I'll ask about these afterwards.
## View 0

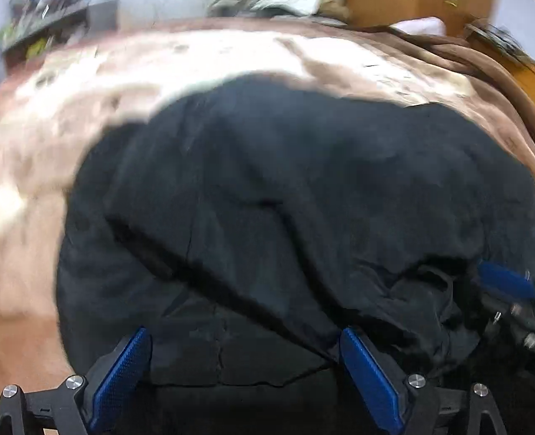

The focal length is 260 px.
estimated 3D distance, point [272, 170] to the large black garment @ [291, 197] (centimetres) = 1.5
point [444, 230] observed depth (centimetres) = 10.5
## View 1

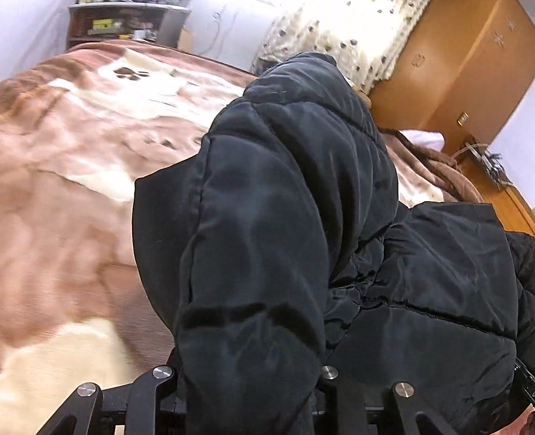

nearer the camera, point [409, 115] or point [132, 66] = point [132, 66]
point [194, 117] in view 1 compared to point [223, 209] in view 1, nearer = point [223, 209] in view 1
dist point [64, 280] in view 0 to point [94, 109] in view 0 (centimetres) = 29.3
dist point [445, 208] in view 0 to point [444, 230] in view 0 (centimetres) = 1.2
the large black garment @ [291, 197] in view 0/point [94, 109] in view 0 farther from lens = point [94, 109] in view 0
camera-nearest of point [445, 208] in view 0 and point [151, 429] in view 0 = point [151, 429] in view 0
